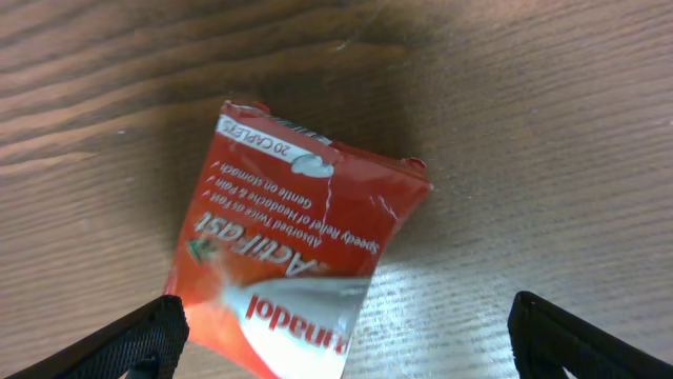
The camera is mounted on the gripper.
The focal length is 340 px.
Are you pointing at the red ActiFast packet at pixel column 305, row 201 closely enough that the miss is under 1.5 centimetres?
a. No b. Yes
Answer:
a. No
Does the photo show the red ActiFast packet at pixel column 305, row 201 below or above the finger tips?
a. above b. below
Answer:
a. above
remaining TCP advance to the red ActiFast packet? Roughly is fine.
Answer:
2 centimetres.
